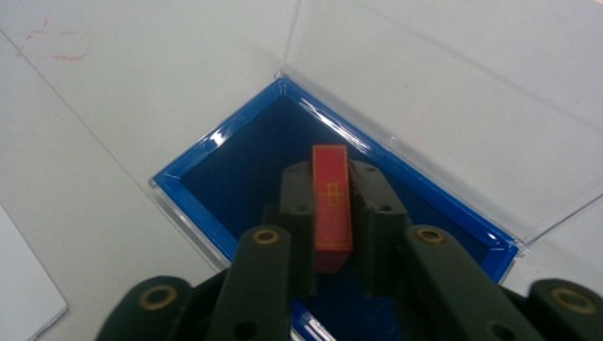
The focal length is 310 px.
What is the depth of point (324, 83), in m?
0.18
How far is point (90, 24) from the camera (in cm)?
20.6
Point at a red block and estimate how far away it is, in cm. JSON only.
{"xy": [329, 158], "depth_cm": 10.0}
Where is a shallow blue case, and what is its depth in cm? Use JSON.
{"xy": [218, 183], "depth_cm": 13.6}
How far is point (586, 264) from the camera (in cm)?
13.4
